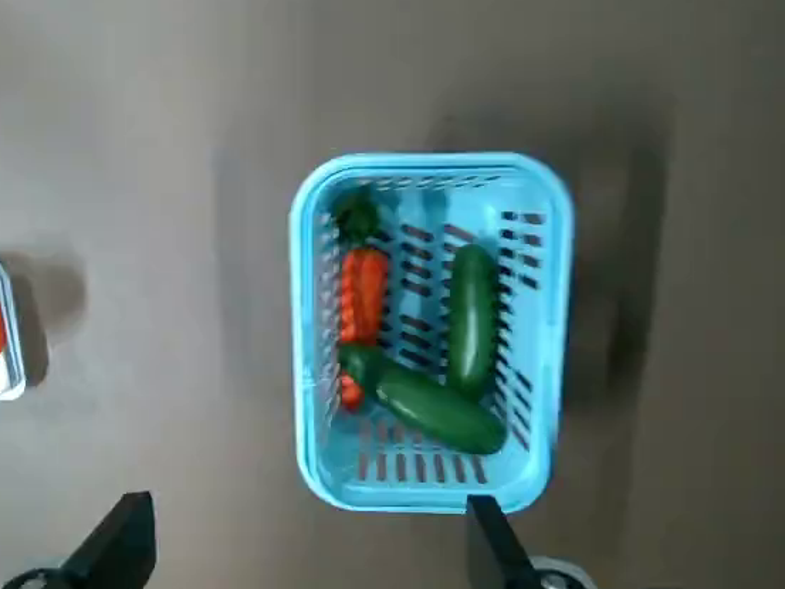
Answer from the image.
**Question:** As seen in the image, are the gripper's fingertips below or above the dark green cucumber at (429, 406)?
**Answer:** The gripper's fingertips appear below the dark green cucumber at (429, 406) in the image.

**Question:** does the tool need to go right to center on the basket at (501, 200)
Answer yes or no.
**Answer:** Yes.

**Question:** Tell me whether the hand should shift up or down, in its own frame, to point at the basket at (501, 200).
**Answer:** You'd move up.

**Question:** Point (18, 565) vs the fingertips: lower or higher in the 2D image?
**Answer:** In the 2D image, point (18, 565) appears lower than the fingertips.

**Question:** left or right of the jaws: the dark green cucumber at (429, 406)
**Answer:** Right, judging by the image.

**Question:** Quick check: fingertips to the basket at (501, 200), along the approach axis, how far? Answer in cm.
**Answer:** I'd say 36.4cm.

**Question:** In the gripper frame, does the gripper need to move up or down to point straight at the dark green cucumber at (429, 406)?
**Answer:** The gripper should go down.

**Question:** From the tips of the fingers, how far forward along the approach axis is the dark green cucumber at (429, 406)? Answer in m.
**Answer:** 0.328m ahead.

